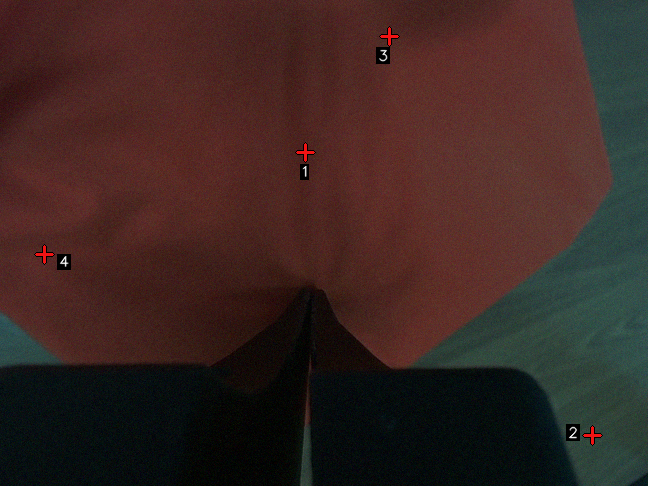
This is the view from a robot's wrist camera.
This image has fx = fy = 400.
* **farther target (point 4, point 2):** Point 2.
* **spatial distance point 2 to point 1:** 30.9 centimetres.
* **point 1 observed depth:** 13.6 centimetres.
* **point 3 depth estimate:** 13.4 centimetres.
